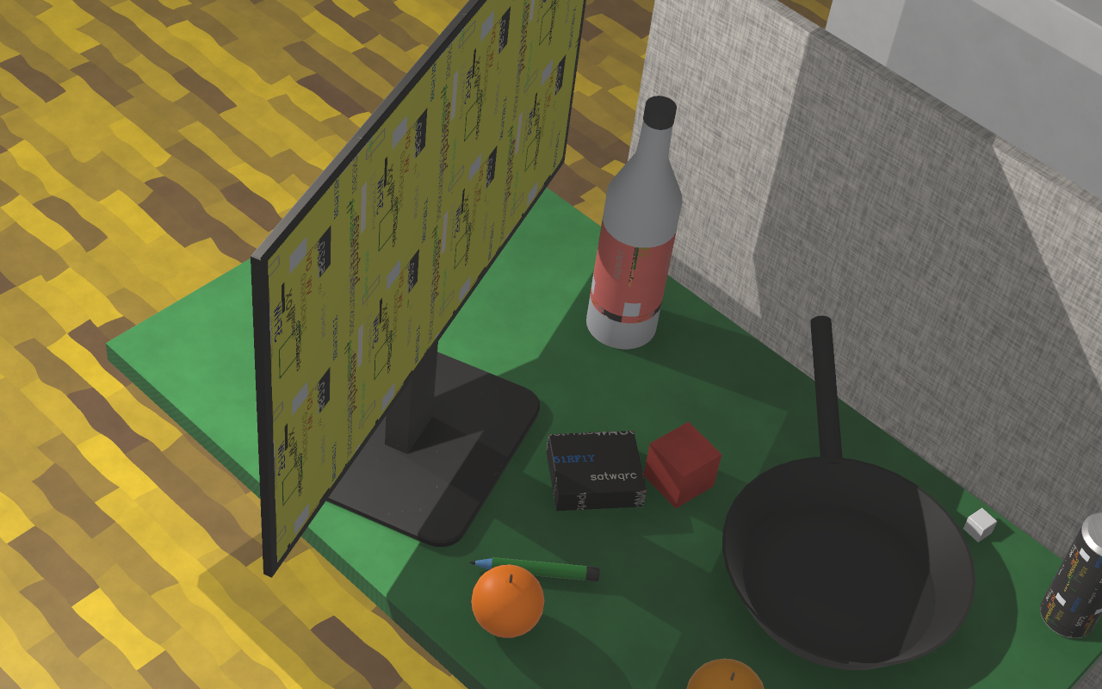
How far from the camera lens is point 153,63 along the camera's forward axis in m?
3.490

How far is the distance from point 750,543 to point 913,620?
17.0 centimetres

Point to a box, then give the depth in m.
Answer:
(595, 470), 1.709 m

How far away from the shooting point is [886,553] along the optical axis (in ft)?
5.590

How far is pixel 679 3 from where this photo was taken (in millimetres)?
2221

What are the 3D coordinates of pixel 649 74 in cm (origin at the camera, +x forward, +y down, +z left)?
(232.8, -35.8, -13.1)

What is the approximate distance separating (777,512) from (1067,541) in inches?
25.68

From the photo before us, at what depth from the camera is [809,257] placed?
7.497 feet

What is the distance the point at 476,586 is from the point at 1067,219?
824 millimetres

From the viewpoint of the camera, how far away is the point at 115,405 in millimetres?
2889

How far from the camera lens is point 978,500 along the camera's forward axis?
1765 mm

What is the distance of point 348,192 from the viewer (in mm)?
1280

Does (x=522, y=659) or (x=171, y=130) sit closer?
(x=522, y=659)

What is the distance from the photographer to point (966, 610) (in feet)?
5.303

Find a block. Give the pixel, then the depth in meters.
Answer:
(980,524), 1.718 meters

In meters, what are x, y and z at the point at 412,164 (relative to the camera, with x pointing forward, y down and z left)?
(1.390, -0.142, 0.109)

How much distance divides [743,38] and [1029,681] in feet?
2.971

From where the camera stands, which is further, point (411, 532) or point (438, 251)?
point (411, 532)

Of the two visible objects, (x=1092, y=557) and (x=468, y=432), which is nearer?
(x=1092, y=557)
